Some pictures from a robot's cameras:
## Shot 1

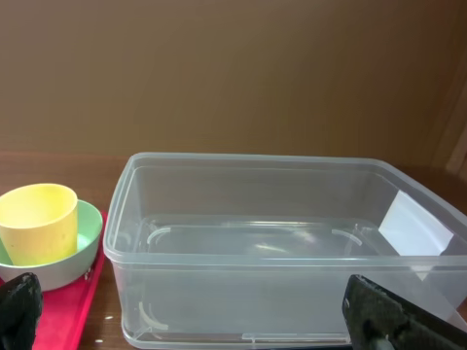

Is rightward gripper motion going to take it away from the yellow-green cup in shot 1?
yes
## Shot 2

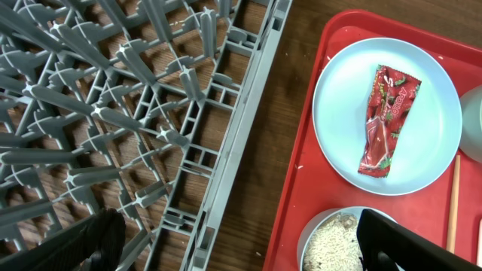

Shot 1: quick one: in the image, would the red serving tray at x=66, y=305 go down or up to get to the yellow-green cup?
up
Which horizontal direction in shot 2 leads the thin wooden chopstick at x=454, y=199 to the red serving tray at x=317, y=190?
left
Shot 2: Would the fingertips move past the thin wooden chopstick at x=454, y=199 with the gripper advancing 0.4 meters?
yes
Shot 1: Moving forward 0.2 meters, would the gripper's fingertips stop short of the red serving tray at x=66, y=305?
no
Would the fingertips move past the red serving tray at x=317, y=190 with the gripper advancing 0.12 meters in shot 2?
no
